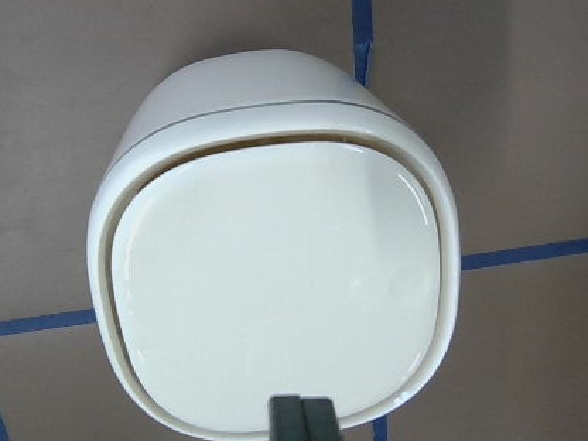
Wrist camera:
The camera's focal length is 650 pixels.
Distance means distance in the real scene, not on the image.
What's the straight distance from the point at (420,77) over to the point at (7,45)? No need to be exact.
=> 8 inches.
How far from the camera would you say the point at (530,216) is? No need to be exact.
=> 15 inches.
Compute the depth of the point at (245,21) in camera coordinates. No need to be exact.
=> 12 inches.
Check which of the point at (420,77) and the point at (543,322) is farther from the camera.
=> The point at (543,322).
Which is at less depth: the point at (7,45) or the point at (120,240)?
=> The point at (120,240).
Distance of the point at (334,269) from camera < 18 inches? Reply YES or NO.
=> YES.
